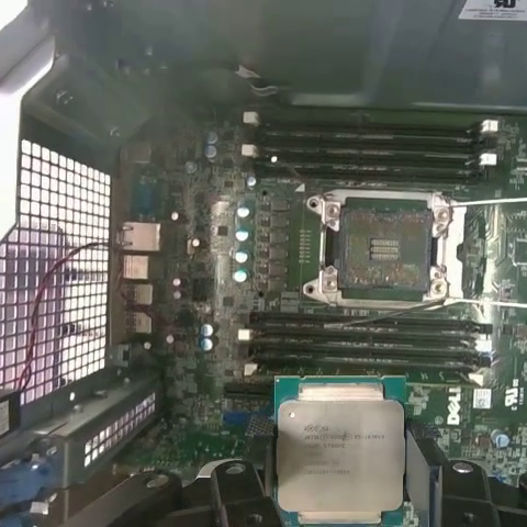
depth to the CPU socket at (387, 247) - 11.1 in
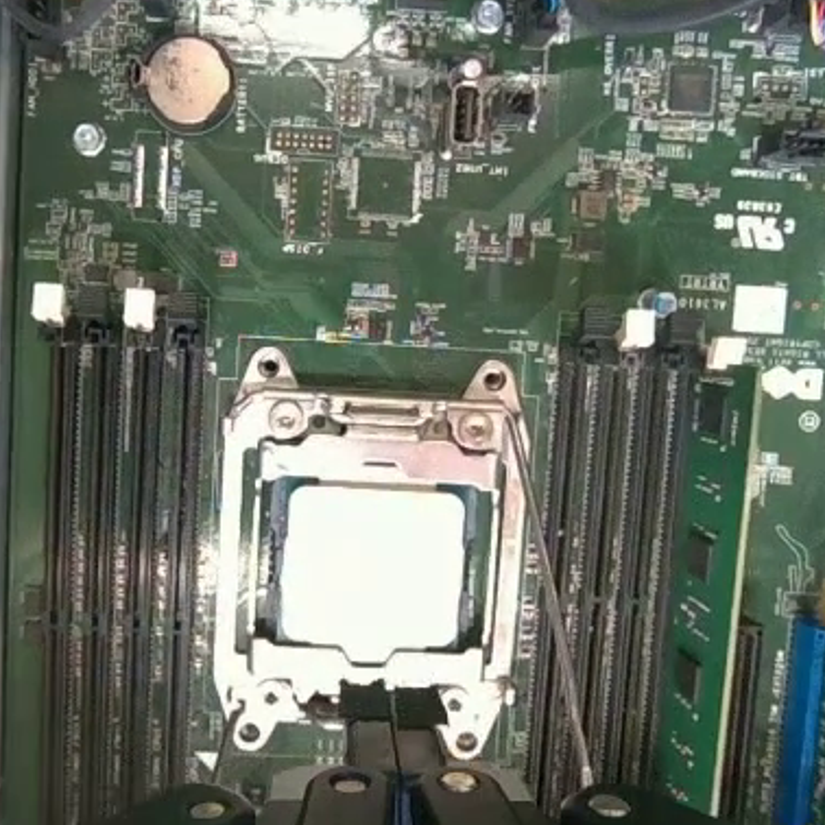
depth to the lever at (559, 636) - 8.5 in
